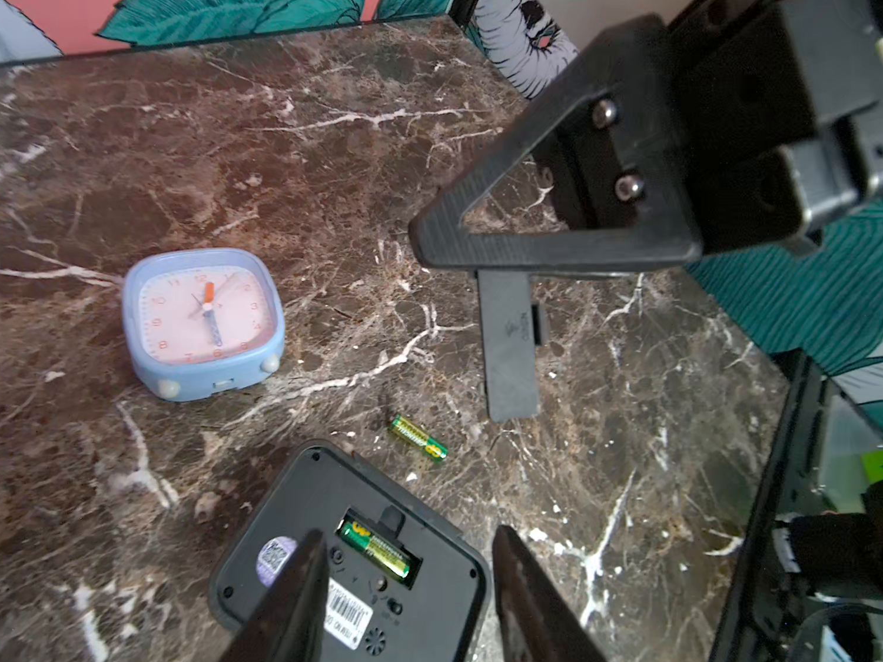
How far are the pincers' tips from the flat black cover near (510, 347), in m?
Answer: The flat black cover near (510, 347) is 0.063 m away.
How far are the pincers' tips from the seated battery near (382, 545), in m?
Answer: The seated battery near (382, 545) is 0.166 m away.
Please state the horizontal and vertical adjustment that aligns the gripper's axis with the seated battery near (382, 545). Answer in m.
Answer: To line the gripper up with the seated battery near (382, 545) in its own frame, it should move 0.015 m left and 0.134 m down.
